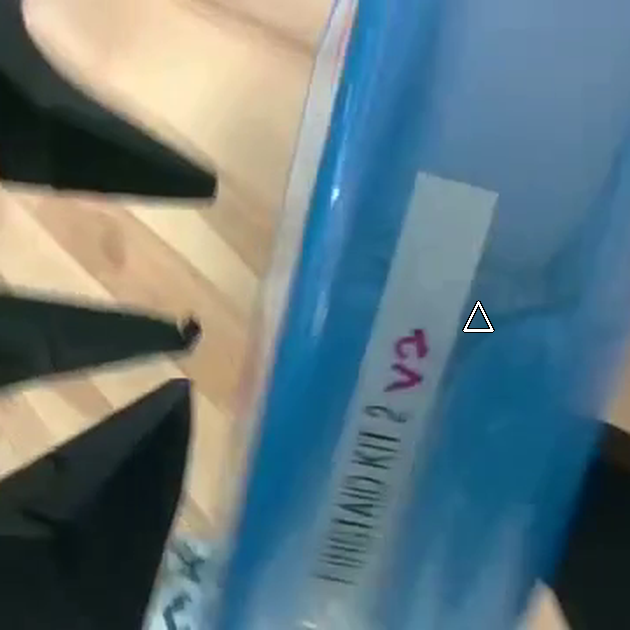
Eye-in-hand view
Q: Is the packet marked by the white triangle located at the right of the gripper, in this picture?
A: Yes
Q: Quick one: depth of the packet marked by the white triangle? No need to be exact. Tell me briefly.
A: About 7 centimeters from the camera.
